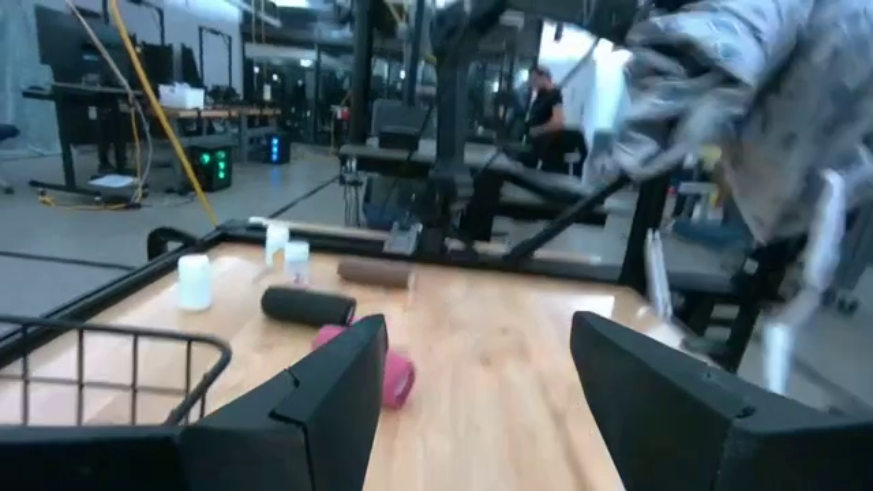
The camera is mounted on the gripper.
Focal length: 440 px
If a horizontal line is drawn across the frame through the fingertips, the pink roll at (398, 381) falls below it.
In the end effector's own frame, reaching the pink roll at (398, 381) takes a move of 48 millimeters to the left, 190 millimeters down and 235 millimeters forward.
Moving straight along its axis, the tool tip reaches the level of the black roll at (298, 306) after 357 millimeters.
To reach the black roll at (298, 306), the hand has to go left.
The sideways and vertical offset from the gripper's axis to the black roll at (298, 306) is 174 millimeters to the left and 178 millimeters down.
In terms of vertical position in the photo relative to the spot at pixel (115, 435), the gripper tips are further up.
